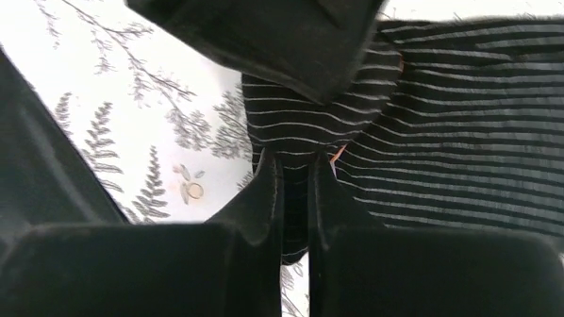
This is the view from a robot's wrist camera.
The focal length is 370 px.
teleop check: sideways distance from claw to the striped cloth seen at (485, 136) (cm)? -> Right 7.5 centimeters.
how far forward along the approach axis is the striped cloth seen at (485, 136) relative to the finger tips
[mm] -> 7 millimeters.
